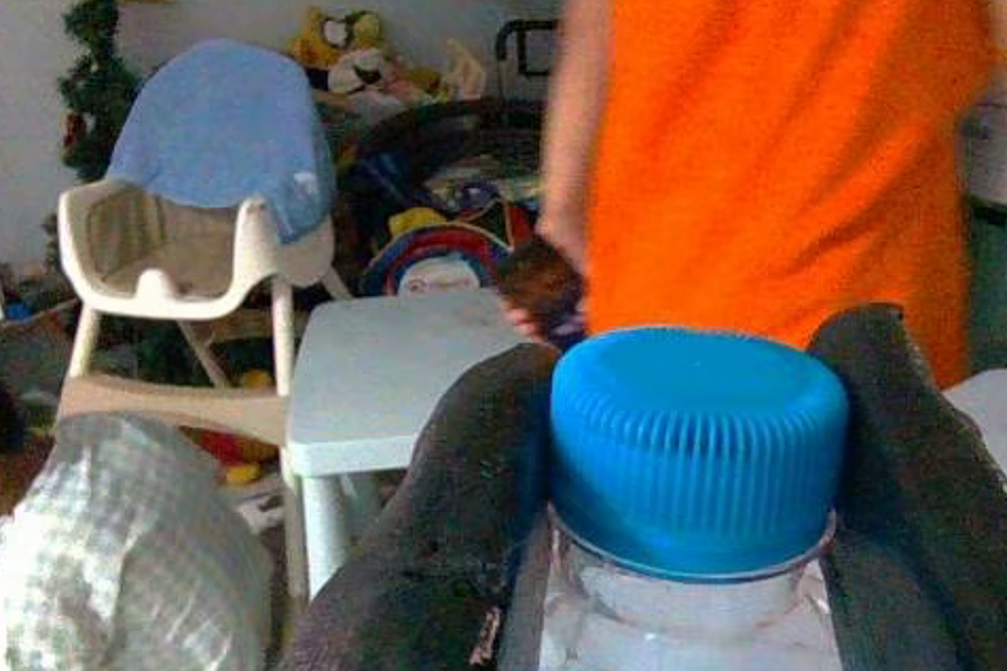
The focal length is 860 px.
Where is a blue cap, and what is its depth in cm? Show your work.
Pixel: (697, 441)
Opposite edges: (553, 439), (838, 473)
Size in pixels = sqrt((838 - 553)^2 + (473 - 439)^2) = 287 px
True size ≈ 2.7 cm
Distance from the camera = focal length * true size / size in pixels = 860 * 2.7 / 287 = 8.1 cm
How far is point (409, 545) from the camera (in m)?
0.064
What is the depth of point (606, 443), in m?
0.077
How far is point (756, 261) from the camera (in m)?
0.679
